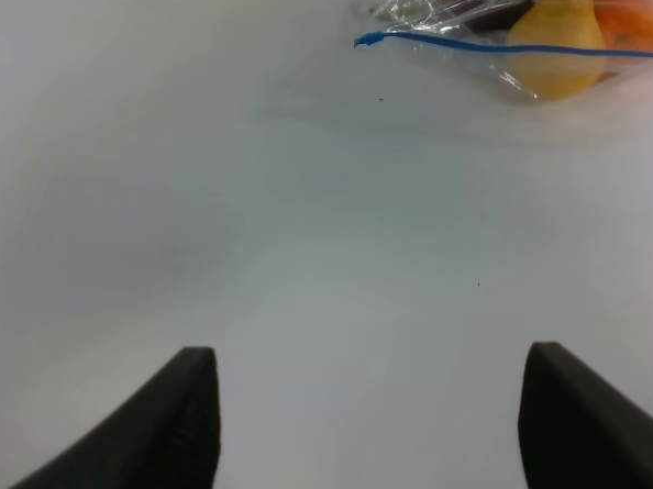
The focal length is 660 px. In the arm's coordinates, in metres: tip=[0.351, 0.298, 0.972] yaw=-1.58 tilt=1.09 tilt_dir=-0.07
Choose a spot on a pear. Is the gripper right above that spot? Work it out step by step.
Pear: at (562, 17)
Going straight down, the gripper lands: below the picture
Offset right in the picture ≈ 0.155 m
Offset up in the picture ≈ 0.342 m
Picture right, in the arm's axes = (cos(yaw), sin(yaw)) = (cos(-1.58), sin(-1.58)) = (-0.009, -1.000)
Picture up, in the arm's axes = (-sin(yaw), cos(yaw)) = (1.000, -0.009)
Move = offset right * picture right + offset up * picture up = 0.155 * (-0.009, -1.000) + 0.342 * (1.000, -0.009) = (0.341, -0.158) m
New position = tip + move = (0.351, 0.298) + (0.341, -0.158) = (0.692, 0.140) m
Length of the move = sqrt(0.341^2 + (-0.158)^2) = 0.376 m
Lined up (within 0.02 m)? 0.376 >= 0.02, so no
